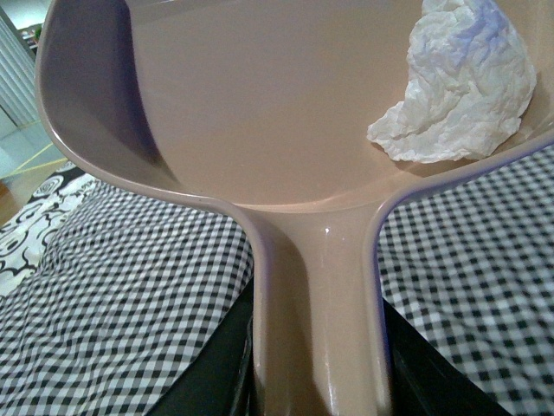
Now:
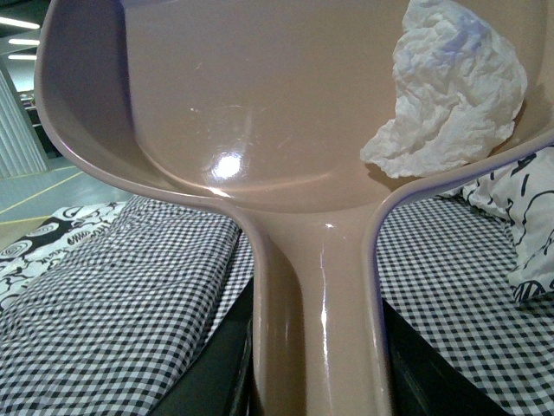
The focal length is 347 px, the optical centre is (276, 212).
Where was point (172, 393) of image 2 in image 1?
on the gripper
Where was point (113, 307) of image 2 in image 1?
[155, 231]
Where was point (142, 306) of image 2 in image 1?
[186, 227]
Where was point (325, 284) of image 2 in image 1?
moved
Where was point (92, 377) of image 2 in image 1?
[146, 306]
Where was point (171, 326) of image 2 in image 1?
[222, 245]
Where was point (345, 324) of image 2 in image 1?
moved
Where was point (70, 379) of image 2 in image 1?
[124, 309]
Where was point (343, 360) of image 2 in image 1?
moved
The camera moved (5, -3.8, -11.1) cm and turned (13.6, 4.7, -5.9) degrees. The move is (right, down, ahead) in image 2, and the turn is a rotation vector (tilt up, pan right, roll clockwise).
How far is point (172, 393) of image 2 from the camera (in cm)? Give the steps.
Match in image 1: it moves with the camera, so can't triangulate
Estimated depth ≈ 6.2 cm
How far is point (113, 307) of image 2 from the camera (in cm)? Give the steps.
Match in image 1: (155, 231)
Lens distortion: small
Corrected for the turn = (155, 231) rotated by (-13.6, -4.7, 5.9) degrees = (111, 303)
Parallax in y = 303 - 307 = -4 px, too small to triangulate
Estimated depth ≈ 73.8 cm
